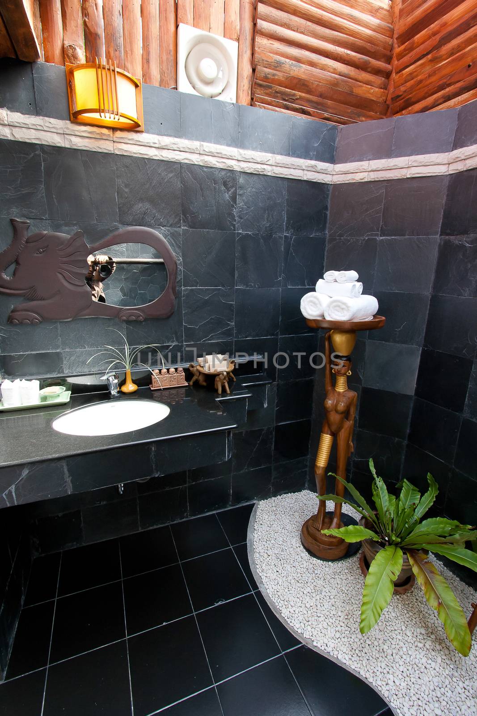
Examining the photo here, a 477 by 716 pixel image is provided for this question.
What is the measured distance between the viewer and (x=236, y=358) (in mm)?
2357

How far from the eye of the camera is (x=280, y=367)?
250cm

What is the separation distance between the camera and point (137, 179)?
1.89 meters

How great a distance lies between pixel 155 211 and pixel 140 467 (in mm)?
1381

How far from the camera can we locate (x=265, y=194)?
2193mm

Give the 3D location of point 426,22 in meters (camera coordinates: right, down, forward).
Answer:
(1.26, -2.24, 2.32)

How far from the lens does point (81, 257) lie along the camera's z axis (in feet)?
6.11

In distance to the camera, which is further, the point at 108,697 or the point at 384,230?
the point at 384,230

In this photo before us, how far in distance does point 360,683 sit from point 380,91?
3604 millimetres

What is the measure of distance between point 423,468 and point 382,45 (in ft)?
9.71

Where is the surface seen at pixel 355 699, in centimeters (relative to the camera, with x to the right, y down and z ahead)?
(49, 144, 147)

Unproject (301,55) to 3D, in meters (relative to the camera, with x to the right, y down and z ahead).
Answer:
(0.42, -2.02, 2.32)

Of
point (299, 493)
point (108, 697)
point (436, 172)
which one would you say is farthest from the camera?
point (299, 493)

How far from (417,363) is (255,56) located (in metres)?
2.21

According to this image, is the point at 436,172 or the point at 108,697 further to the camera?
the point at 436,172

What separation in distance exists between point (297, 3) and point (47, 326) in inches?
101

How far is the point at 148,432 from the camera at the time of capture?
1.58m

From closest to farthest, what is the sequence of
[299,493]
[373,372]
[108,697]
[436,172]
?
[108,697] < [436,172] < [373,372] < [299,493]

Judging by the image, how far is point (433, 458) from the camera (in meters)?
2.13

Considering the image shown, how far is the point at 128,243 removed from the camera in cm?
194

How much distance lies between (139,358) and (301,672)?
176 centimetres

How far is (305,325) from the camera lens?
2500mm

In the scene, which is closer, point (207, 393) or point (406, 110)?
point (207, 393)
